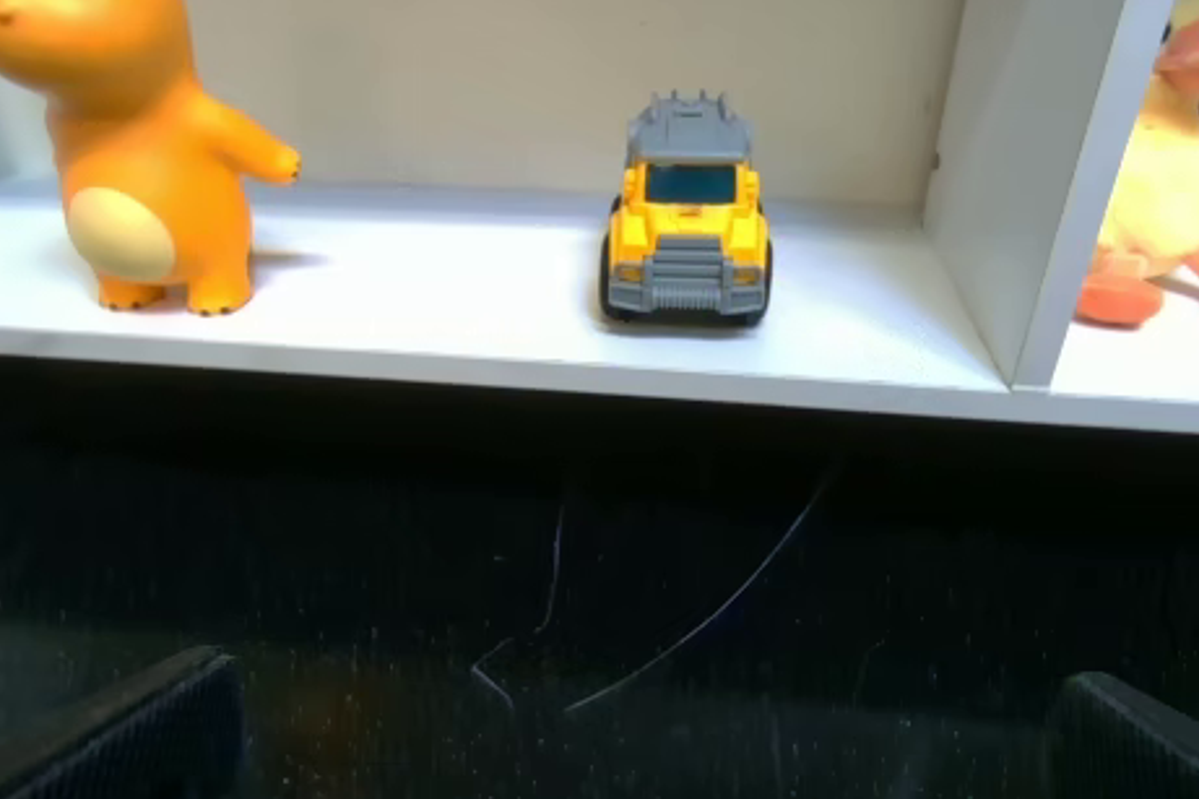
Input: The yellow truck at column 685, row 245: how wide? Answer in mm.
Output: about 51 millimeters
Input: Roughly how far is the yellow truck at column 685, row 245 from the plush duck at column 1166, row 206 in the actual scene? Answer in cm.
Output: about 19.3 centimeters
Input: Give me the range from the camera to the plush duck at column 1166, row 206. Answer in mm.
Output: about 322 millimeters
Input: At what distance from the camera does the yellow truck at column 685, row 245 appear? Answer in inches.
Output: about 11.4 inches
